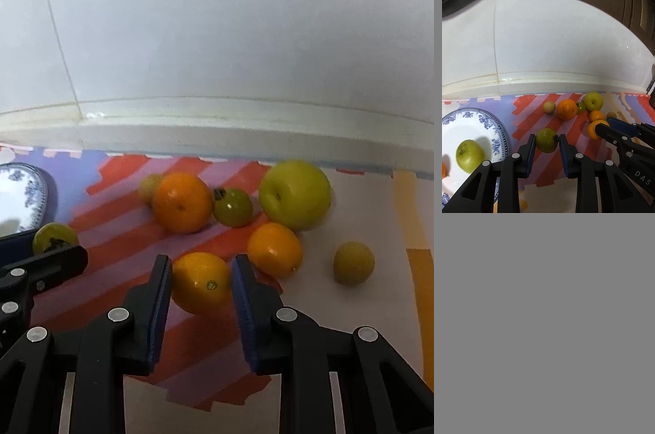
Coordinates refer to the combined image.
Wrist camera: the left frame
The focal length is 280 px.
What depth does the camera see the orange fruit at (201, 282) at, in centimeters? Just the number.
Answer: 11.4
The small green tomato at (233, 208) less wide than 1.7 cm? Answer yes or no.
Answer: no
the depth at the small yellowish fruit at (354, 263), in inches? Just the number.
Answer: 5.5
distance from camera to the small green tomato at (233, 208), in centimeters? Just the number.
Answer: 18.4
